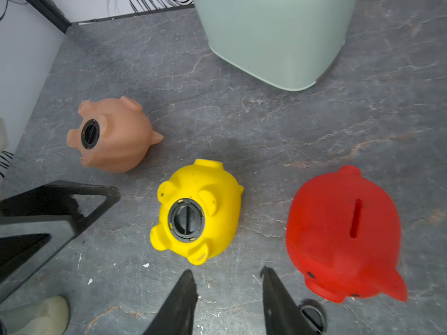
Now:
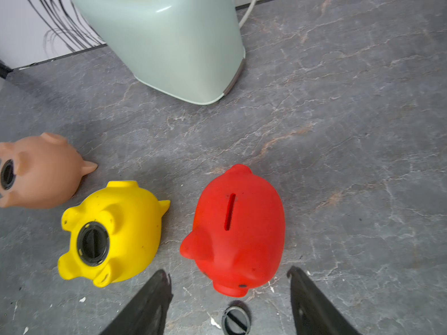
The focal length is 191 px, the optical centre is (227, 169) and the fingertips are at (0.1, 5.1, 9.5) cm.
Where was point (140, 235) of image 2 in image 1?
[231, 220]
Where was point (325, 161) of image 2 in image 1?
[430, 175]
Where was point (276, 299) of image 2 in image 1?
[355, 307]
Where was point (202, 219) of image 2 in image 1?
[314, 219]
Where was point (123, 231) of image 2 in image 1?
[219, 214]
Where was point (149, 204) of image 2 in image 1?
[236, 189]
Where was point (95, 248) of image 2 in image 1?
[186, 224]
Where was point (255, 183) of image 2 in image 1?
[374, 190]
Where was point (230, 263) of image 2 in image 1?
[356, 272]
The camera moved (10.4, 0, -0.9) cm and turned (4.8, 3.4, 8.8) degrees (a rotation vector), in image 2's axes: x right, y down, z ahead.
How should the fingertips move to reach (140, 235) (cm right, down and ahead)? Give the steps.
Same point in image 1: (231, 220)
Lens distortion: small
Without the rotation = (231, 220) rotated by (-4.8, -3.4, -8.8) degrees = (229, 237)
Shift in x = 229 − 140 = 89 px
Pixels from centre = 229 − 227 = 2 px
Depth = (focal length × move right − pixels from centre × move ahead) ÷ shift = (191 × 10.4 − 2 × (-0.9)) ÷ 89 = (1986.4 − (-1.8)) ÷ 89 = 1988.2 ÷ 89 = 22.3 cm
Right of the camera ≈ -10.2 cm
Down from the camera ≈ 7.3 cm
Offset = (right, down, depth) − fingertips = (-10.2, 7.3, 22.3) − (0.1, 5.1, 9.5) = (-10.3, 2.2, 12.8) cm
Between the fingers? no
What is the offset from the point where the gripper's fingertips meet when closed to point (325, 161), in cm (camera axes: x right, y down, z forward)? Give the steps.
Same point in image 1: (430, 175)
Lens distortion: small
Without the rotation = (430, 175) rotated by (-4.8, -3.4, -8.8) degrees = (407, 162)
Shift in x = 407 − 325 = 82 px
Pixels from centre = 407 − 227 = 180 px
Depth = (focal length × move right − pixels from centre × move ahead) ÷ shift = (191 × 10.4 − 180 × (-0.9)) ÷ 82 = (1986.4 − (-162)) ÷ 82 = 2148.4 ÷ 82 = 26.2 cm
Right of the camera ≈ 13.5 cm
Down from the camera ≈ -0.9 cm
Offset = (right, down, depth) − fingertips = (13.5, -0.9, 26.2) − (0.1, 5.1, 9.5) = (13.4, -6.0, 16.7) cm
Between the fingers? no
